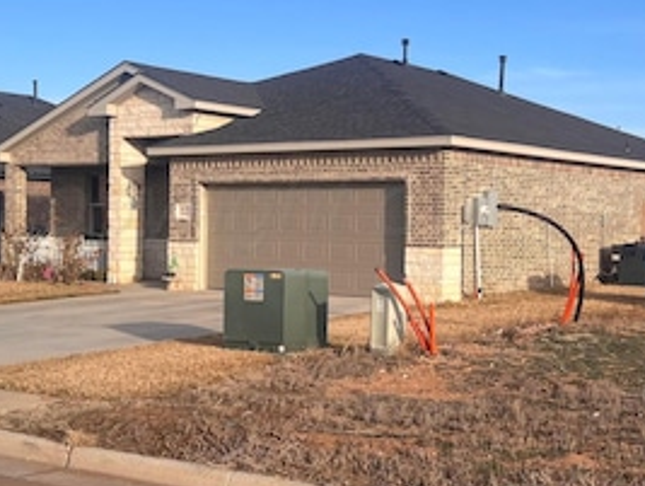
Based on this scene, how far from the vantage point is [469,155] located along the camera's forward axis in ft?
69.0

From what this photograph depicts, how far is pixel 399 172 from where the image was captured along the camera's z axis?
69.3 ft

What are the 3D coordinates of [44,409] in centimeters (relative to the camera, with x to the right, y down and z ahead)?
(-241, 144, 1046)

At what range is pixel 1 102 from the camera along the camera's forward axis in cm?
4127

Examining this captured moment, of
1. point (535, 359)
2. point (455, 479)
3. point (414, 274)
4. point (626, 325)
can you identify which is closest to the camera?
point (455, 479)

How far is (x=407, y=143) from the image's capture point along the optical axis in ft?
68.1

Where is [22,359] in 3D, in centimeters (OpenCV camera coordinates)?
(-344, 133, 1385)

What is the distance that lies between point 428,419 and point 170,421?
2.08 meters

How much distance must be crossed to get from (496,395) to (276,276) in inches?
150

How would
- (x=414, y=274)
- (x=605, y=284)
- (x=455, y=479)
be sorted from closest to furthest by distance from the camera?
(x=455, y=479) < (x=414, y=274) < (x=605, y=284)

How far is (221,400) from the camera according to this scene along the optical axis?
35.1 feet

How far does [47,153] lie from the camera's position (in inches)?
1108

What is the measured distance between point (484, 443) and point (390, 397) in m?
2.03

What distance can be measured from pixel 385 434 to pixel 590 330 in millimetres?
7639

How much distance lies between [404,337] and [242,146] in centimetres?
1004

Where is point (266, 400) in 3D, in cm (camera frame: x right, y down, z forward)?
(-49, 138, 1057)

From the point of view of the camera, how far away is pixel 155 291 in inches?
948

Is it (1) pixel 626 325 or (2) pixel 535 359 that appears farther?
(1) pixel 626 325

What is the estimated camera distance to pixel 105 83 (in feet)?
87.0

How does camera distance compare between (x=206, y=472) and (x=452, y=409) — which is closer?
(x=206, y=472)

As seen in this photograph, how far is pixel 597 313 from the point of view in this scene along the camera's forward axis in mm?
18952

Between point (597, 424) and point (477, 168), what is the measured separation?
12.1 metres

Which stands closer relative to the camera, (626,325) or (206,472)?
(206,472)
